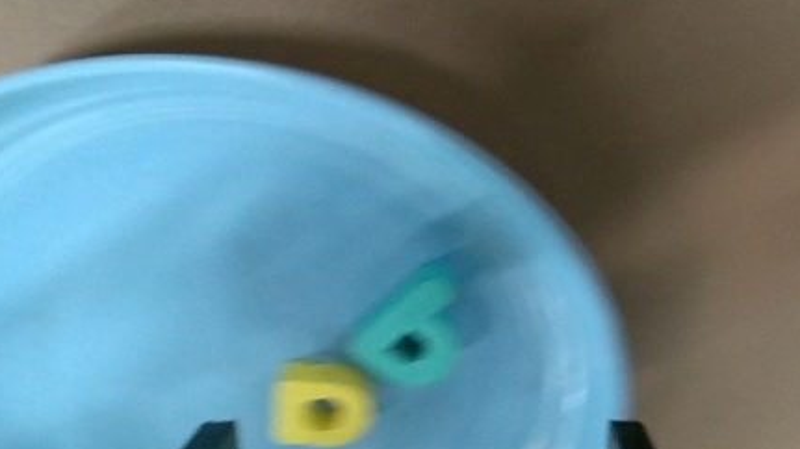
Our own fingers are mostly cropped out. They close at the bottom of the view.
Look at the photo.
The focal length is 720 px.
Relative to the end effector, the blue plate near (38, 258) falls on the left.
